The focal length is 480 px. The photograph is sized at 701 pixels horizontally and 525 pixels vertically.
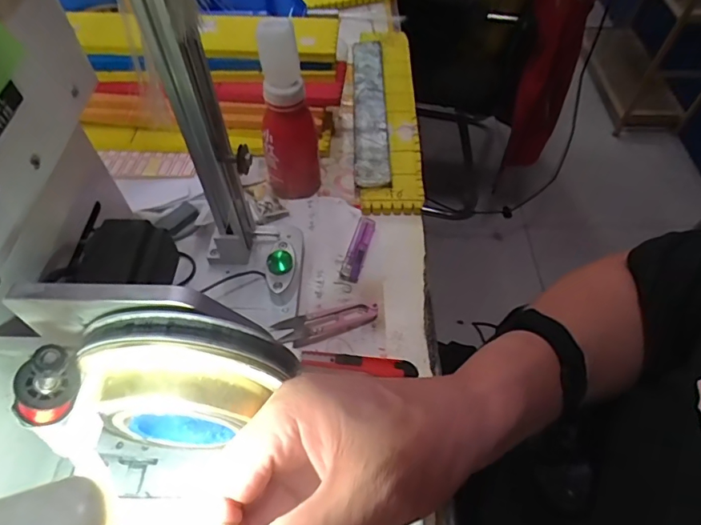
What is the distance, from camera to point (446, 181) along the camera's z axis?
4.831ft

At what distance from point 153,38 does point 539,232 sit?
1.341 meters

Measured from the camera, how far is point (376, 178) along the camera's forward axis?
0.543 m

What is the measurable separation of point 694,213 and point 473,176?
705 millimetres

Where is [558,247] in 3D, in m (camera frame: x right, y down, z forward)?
(0.626, -0.044, 1.473)

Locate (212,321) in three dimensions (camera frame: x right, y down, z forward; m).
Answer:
(-0.068, 0.029, 0.234)

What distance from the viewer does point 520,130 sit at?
1291mm

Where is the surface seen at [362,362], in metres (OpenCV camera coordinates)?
(0.010, 0.088, 0.421)

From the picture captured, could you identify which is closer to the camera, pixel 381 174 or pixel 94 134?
pixel 381 174

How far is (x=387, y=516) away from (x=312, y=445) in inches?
1.64

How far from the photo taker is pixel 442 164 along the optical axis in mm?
1439

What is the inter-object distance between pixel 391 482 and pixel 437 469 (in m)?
0.024

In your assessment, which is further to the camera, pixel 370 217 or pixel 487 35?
pixel 487 35

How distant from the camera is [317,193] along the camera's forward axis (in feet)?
1.841

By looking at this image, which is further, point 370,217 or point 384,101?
point 384,101

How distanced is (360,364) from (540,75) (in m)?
0.945

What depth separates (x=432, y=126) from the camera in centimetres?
151.6

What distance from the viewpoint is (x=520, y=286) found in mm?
1495

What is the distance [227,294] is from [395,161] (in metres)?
0.258

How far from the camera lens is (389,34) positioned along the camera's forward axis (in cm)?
72.6

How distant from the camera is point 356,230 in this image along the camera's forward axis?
0.515 m

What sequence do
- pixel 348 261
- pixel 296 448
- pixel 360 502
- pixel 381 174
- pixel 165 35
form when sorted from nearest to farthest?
pixel 360 502, pixel 296 448, pixel 165 35, pixel 348 261, pixel 381 174

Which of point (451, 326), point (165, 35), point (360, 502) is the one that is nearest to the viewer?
point (360, 502)
